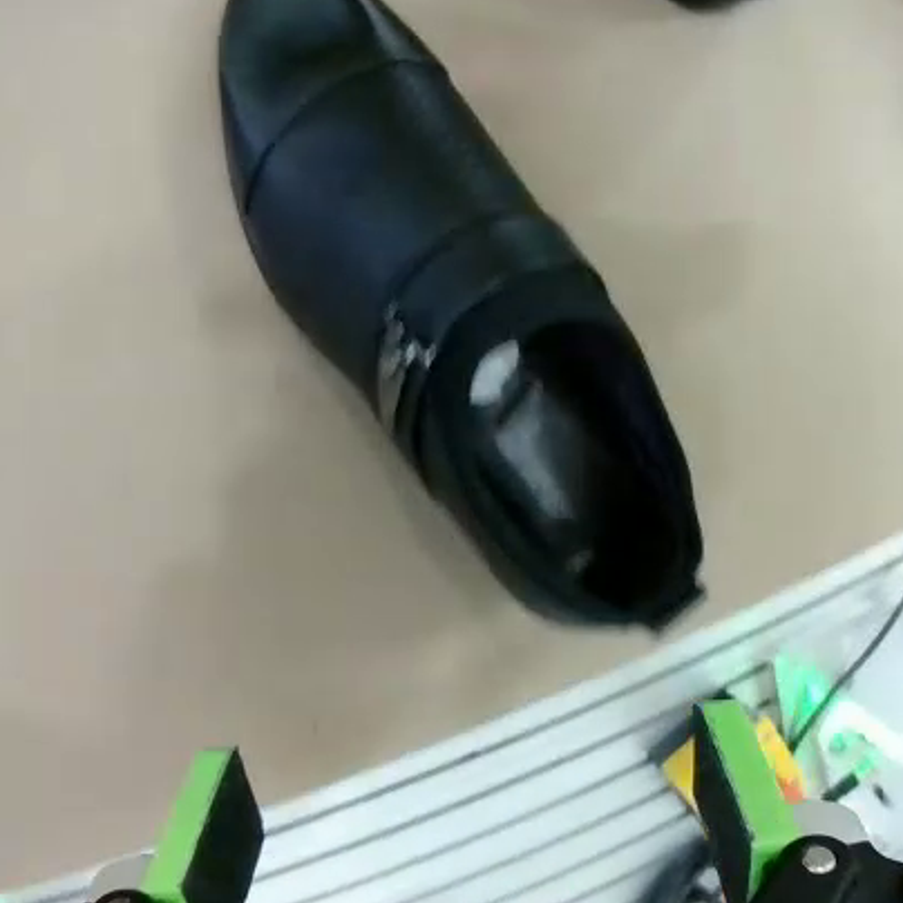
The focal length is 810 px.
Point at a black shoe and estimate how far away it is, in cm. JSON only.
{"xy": [405, 249], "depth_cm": 23.8}
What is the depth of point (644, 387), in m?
0.246
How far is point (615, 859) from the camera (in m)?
0.555
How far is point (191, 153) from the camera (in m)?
0.276
